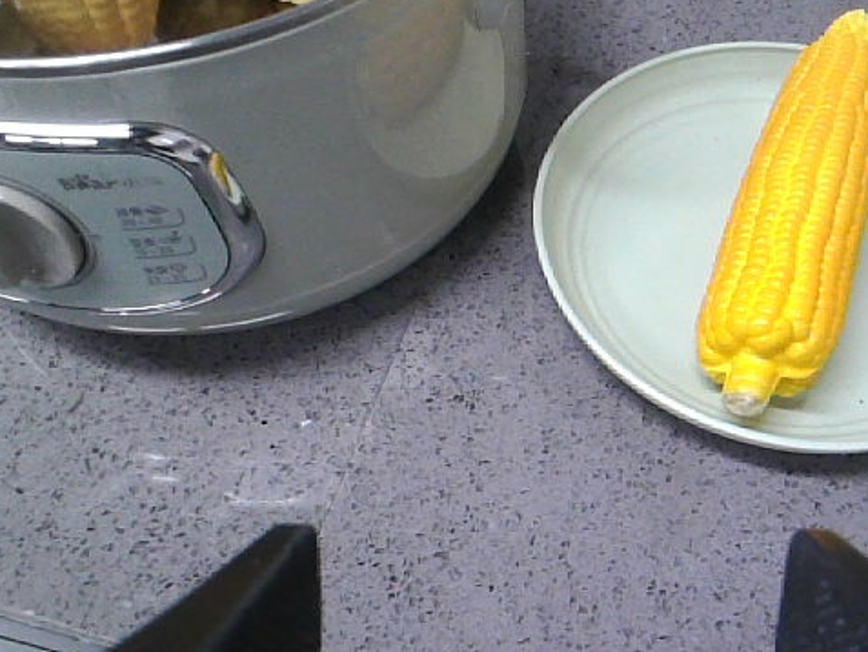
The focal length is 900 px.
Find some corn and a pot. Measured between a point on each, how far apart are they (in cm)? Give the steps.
Corn: at (770, 319), depth ≈ 29.6 cm
Pot: at (237, 177), depth ≈ 25.9 cm
Gap across the image ≈ 16.6 cm
Depth gap = 29.6 − 25.9 = 3.7 cm
Total distance = √(gap across the image² + depth gap²) = √(16.6² + 3.7²) = 17.0 cm
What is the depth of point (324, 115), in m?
0.260
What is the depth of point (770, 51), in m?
0.400
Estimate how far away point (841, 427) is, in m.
0.316
